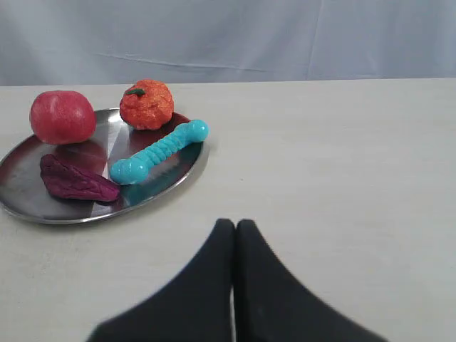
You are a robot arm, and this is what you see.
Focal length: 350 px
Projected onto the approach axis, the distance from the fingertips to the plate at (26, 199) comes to 0.267 metres.
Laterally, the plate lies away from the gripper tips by 0.230 metres to the left.
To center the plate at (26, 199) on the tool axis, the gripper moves 0.230 metres to the left and 0.115 metres down.
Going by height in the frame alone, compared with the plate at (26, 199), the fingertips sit lower.
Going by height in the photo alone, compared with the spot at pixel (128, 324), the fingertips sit higher.
